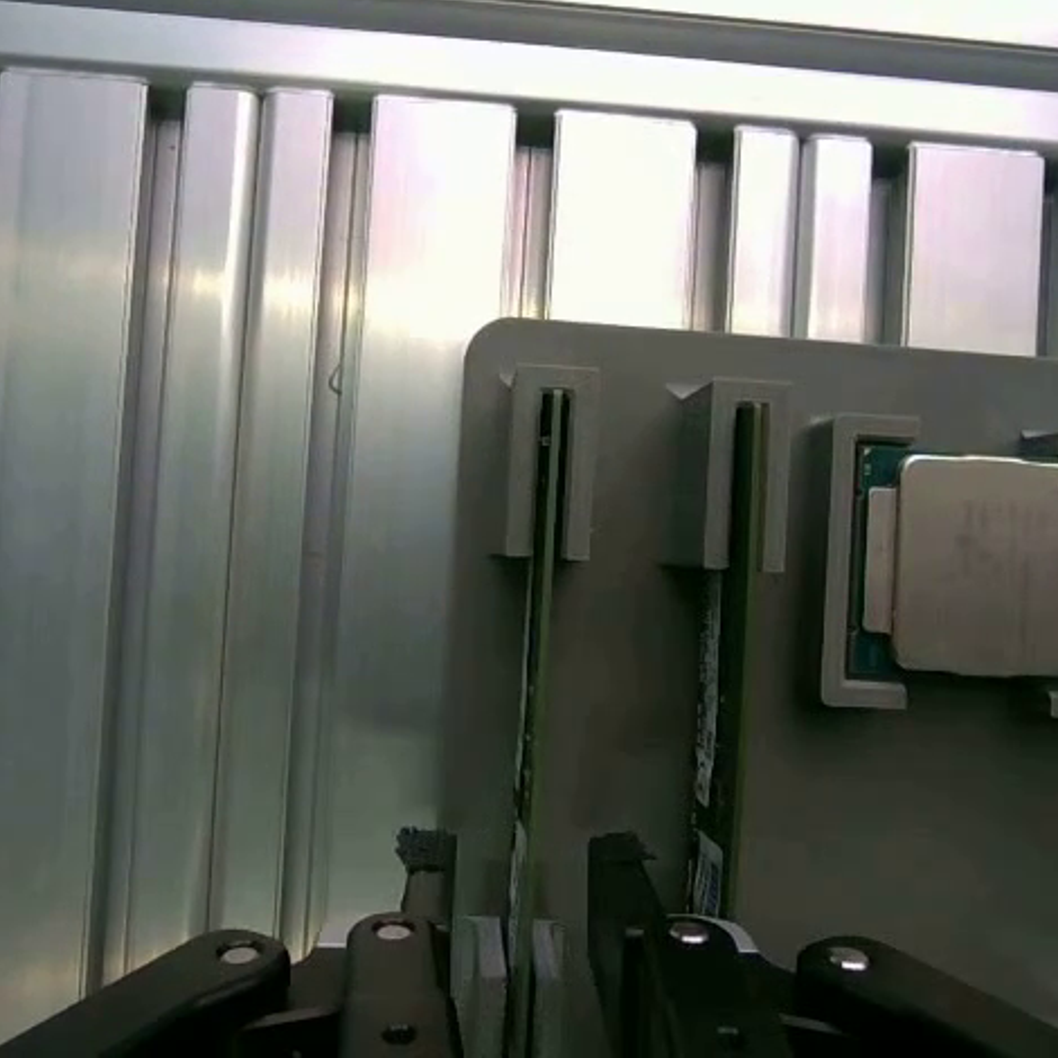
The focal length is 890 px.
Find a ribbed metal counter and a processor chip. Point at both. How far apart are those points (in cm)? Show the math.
Ribbed metal counter: at (55, 563), depth ≈ 18.5 cm
Processor chip: at (989, 568), depth ≈ 17.3 cm
Offset across the image ≈ 18.9 cm
Depth offset = 18.5 - 17.3 = 1.2 cm
Distance = √(offset across the image² + depth offset²) = √(18.9² + 1.2²) = 18.9 cm
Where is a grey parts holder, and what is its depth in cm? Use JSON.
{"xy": [629, 721], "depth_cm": 18.2}
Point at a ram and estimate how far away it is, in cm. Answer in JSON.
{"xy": [534, 629], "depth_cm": 16.8}
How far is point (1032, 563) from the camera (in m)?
0.174
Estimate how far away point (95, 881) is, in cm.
18.4
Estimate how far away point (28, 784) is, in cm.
18.3
